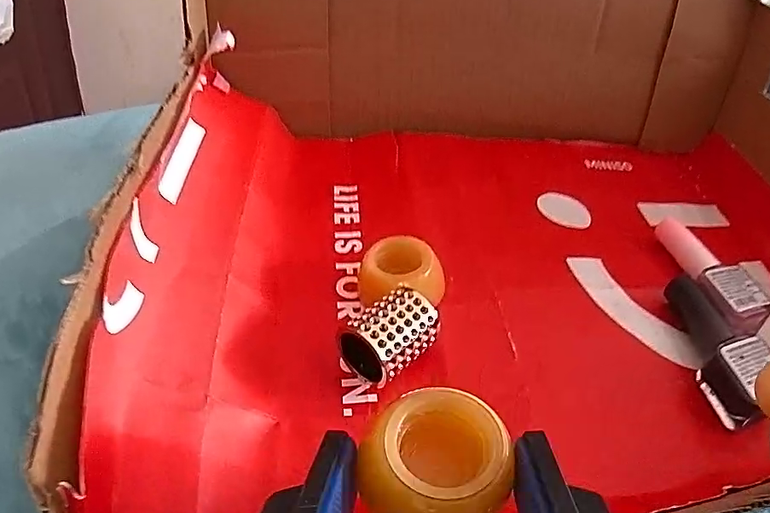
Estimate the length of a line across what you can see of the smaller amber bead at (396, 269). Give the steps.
Real size ≈ 3.3 cm
Endpoints: (359, 270), (442, 269)
Size in pixels = sqrt((442 - 359)^2 + (270 - 269)^2) = 83 px
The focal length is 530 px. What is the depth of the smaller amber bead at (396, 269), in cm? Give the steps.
Distance = focal length * real size / size in pixels = 530 * 3.3 / 83 = 21.1 cm
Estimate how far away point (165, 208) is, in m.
0.194
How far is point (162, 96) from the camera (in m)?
1.209
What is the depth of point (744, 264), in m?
0.276
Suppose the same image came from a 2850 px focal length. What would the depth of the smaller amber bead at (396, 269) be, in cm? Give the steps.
Distance = focal length * real size / size in pixels = 2850 * 3.3 / 83 = 113.3 cm
